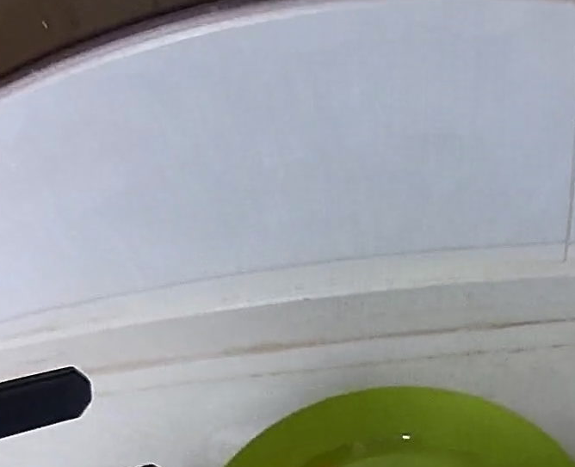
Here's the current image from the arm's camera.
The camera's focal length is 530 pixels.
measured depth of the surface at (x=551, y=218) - 0.354 m
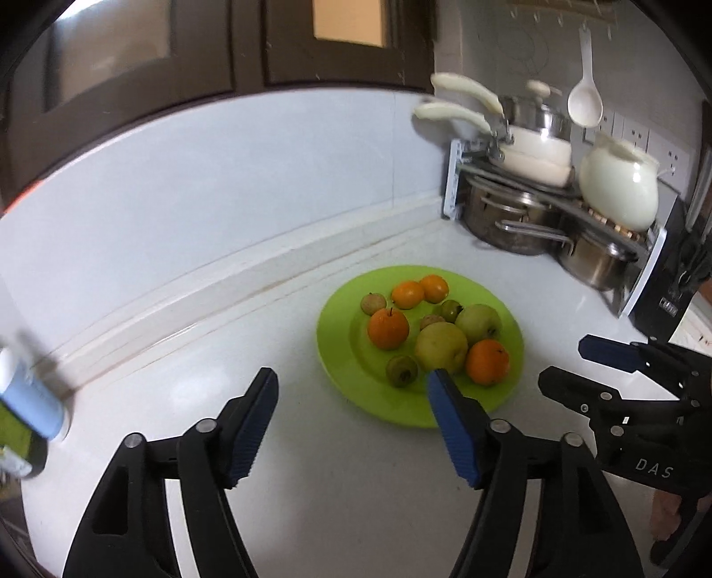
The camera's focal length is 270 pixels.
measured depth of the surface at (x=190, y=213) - 0.254 m
